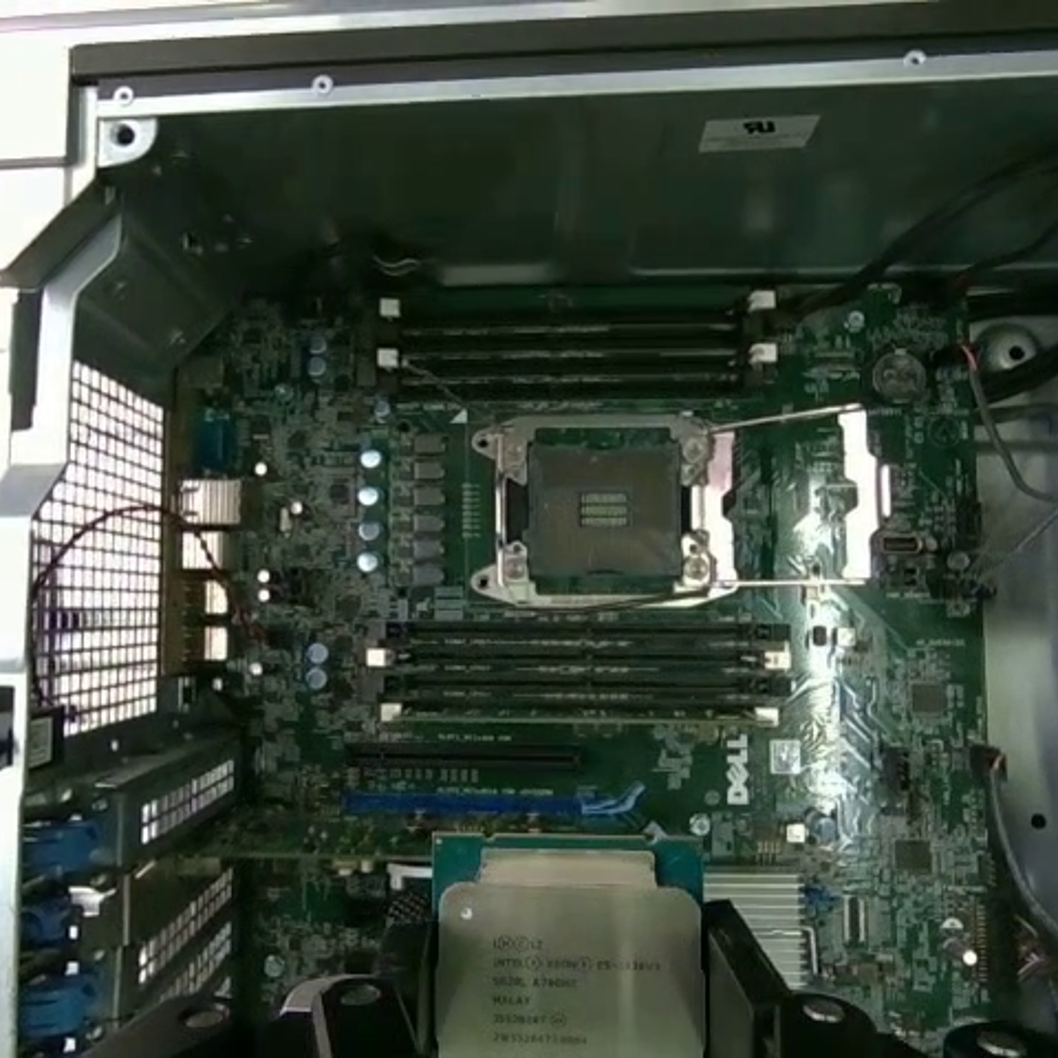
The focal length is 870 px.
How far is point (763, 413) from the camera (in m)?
0.338
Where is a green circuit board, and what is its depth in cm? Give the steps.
Position in the image: (845, 787)
Edge pixels: (236, 685), (981, 664)
Size in the image = √((981 - 236)² + (685 - 664)²) = 745 px
Physical size ≈ 28.6 cm
Distance = focal length × physical size / size in the image = 870 × 28.6 / 745 = 33.4 cm
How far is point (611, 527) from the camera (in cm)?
33.8
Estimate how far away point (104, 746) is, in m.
0.270
